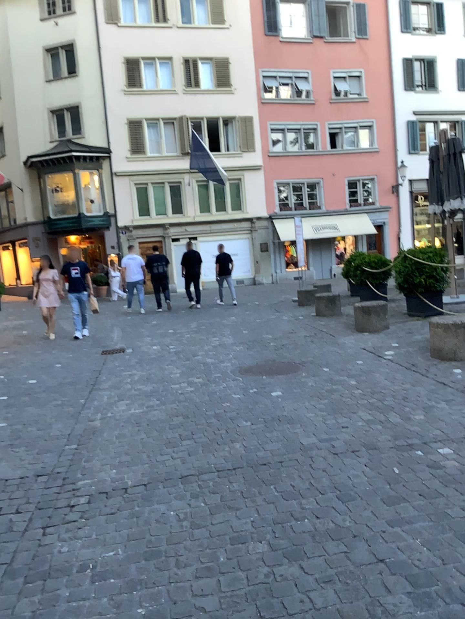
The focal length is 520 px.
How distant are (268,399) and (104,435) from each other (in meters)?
1.41

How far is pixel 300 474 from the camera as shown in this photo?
9.63 ft

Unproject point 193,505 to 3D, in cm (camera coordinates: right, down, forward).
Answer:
(-20, 105, 269)

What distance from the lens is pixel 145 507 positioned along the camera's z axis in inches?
107

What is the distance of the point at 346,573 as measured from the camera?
2.01m

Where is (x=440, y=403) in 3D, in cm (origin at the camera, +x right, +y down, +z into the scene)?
(160, 78, 397)

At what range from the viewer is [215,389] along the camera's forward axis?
4977 mm

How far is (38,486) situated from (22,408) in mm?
1916

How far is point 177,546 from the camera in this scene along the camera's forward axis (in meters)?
2.33

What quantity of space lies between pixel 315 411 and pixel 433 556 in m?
1.98

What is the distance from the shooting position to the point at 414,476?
9.16 ft

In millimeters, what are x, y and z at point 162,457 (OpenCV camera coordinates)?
(-456, 1018, 3414)

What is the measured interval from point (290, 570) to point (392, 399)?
7.81 feet

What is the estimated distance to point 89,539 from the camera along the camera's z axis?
2.47 m

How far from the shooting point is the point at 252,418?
4016 millimetres

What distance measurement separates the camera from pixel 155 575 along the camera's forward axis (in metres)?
2.13
